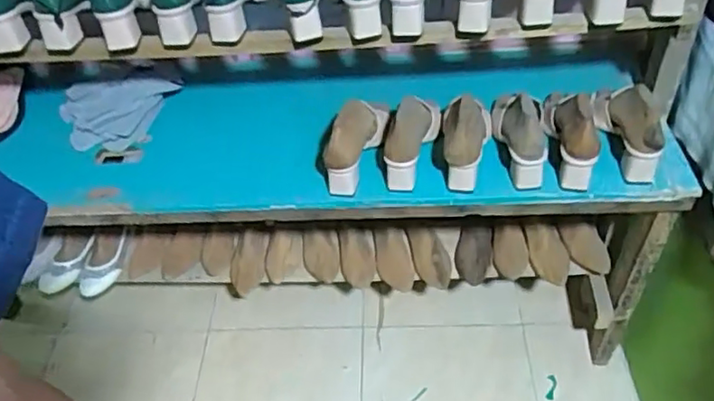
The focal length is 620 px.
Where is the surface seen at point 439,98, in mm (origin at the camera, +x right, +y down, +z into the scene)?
(176, -216, 1326)

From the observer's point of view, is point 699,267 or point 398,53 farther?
point 398,53

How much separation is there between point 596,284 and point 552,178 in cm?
47.0

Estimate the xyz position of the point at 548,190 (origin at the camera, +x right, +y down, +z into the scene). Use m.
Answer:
(0.330, -0.018, 1.075)

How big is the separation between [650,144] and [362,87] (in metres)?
0.594

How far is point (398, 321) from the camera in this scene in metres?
1.652

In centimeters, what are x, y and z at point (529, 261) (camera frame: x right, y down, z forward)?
(39.2, 13.9, 142.0)

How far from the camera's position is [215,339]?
165.4 cm

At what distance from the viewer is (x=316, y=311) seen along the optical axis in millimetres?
1675

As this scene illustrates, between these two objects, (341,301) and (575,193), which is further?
(341,301)

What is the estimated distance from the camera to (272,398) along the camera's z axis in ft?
5.091

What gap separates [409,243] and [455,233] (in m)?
0.194

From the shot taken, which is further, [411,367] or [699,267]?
[411,367]

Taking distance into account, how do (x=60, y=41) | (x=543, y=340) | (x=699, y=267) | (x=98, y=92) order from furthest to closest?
(x=543, y=340) → (x=98, y=92) → (x=699, y=267) → (x=60, y=41)

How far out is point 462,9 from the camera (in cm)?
94.6

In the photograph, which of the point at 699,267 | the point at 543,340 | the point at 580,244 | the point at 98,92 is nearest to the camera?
the point at 699,267

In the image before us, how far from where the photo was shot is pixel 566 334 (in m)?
1.612

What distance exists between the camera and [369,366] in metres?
1.567

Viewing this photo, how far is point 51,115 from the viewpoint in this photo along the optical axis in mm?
1303

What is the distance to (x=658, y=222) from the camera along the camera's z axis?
1.152 meters

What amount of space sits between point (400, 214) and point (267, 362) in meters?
0.721

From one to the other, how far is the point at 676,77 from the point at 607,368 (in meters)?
0.749

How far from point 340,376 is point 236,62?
0.802 metres
